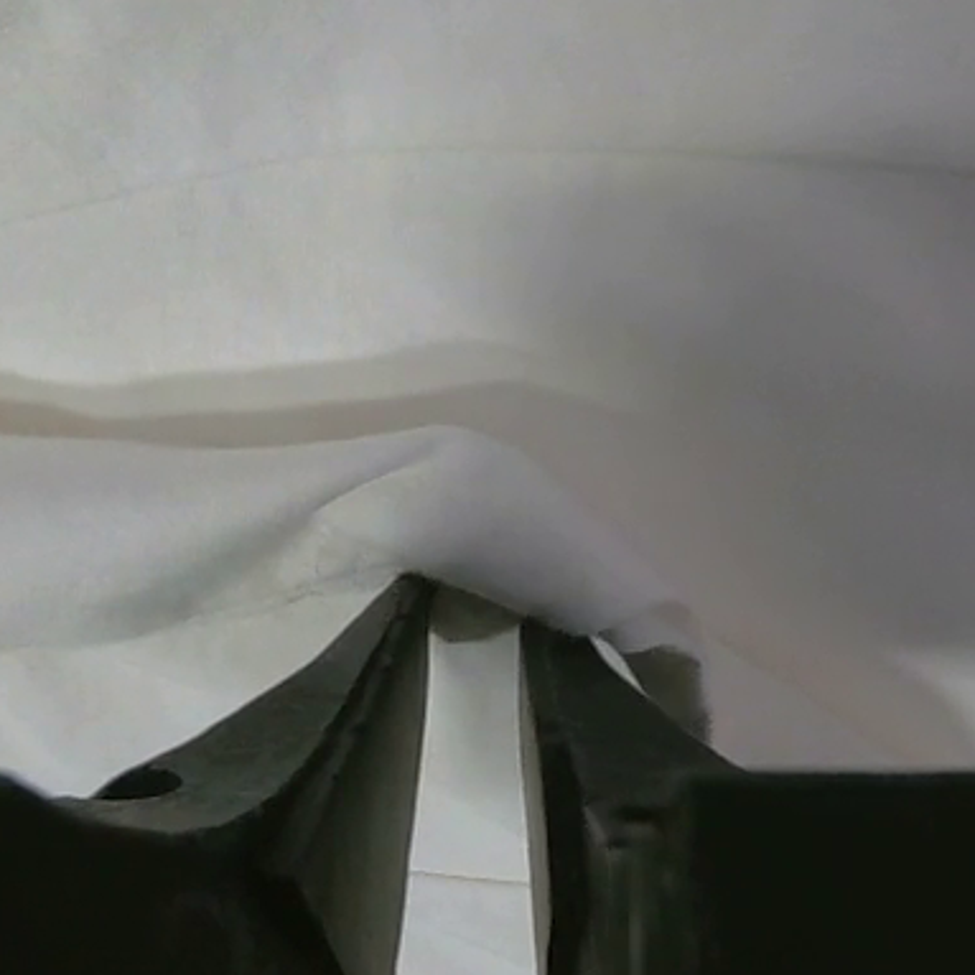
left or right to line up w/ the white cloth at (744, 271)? right
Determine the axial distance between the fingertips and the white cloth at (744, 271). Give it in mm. approx. 13 mm
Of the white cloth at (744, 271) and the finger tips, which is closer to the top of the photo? the white cloth at (744, 271)
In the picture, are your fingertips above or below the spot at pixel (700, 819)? above
